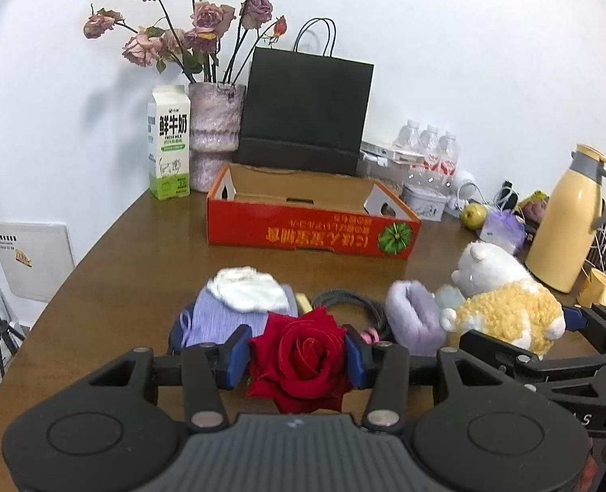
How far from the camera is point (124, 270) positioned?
345mm

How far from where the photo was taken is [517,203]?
0.854 meters

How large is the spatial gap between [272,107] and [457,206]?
0.579 meters

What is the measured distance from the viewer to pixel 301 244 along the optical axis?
44.8 cm

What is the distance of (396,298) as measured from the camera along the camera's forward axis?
290 mm

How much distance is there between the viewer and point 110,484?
3.2 centimetres

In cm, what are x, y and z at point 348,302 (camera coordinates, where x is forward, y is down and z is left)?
(35.6, 6.9, -5.5)

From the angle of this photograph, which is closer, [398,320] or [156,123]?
[398,320]

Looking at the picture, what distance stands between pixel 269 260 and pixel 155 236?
189mm

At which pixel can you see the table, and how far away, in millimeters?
(109, 267), 343 millimeters

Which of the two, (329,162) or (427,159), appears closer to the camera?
(329,162)

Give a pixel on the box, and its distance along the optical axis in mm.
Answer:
(313, 221), 431 mm

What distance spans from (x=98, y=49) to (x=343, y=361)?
87.7 cm

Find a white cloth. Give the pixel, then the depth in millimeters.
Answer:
(248, 290), 288 millimeters

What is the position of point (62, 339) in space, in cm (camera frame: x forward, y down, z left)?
(22.2, 9.3, 24.5)

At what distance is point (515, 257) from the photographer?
591 millimetres

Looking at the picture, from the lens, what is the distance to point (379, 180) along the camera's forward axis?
0.659m

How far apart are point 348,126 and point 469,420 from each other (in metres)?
0.618

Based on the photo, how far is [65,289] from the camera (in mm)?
285

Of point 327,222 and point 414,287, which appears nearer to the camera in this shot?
point 414,287
